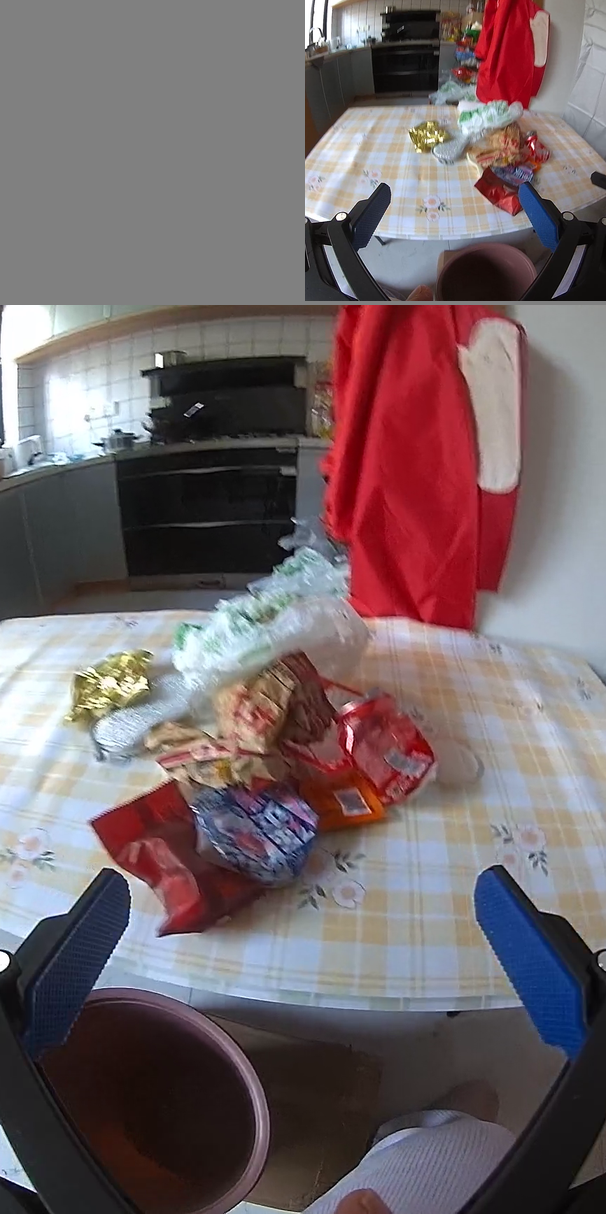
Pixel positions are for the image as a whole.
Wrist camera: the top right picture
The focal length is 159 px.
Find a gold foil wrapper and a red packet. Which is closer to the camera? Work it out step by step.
Gold foil wrapper: pixel (427, 135), depth ≈ 50.9 cm
Red packet: pixel (499, 193), depth ≈ 32.1 cm
Compare the depths: 32.1 < 50.9
Closer: red packet
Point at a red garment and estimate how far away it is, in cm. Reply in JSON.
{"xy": [508, 44], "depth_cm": 58.8}
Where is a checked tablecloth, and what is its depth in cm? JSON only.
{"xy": [383, 152], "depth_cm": 45.5}
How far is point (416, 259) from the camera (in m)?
0.570
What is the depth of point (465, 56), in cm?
137.6
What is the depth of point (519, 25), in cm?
52.9
